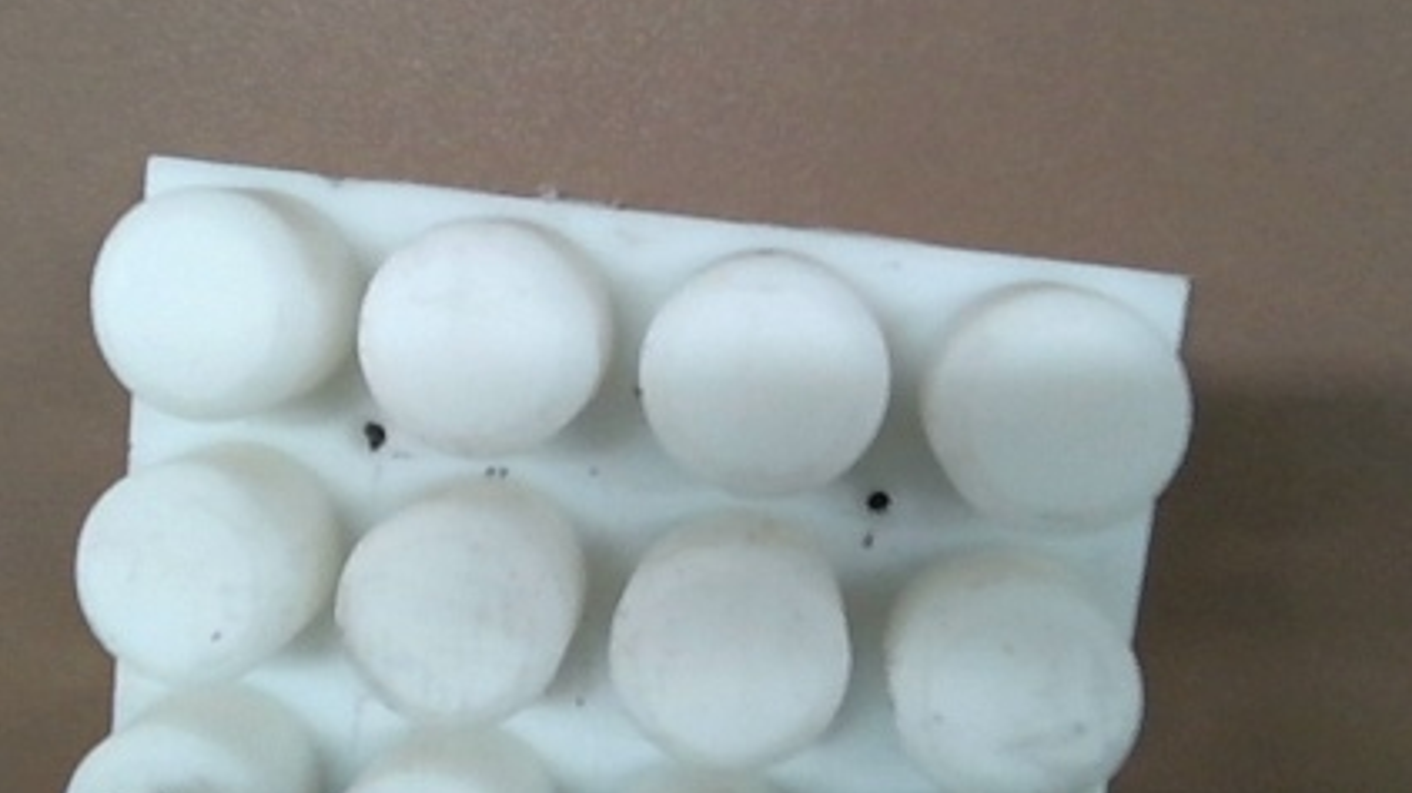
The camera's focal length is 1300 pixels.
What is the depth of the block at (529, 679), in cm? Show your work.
True size ~ 11.4 cm
Endpoints: (119, 658), (1138, 711)
Size in the image = sqrt((1138 - 119)**2 + (711 - 658)**2) = 1020 px
Distance = focal length * true size / size in the image = 1300 * 11.4 / 1020 = 14.5 cm
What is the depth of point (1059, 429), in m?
0.134
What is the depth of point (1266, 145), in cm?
15.3
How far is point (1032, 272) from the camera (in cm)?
15.4
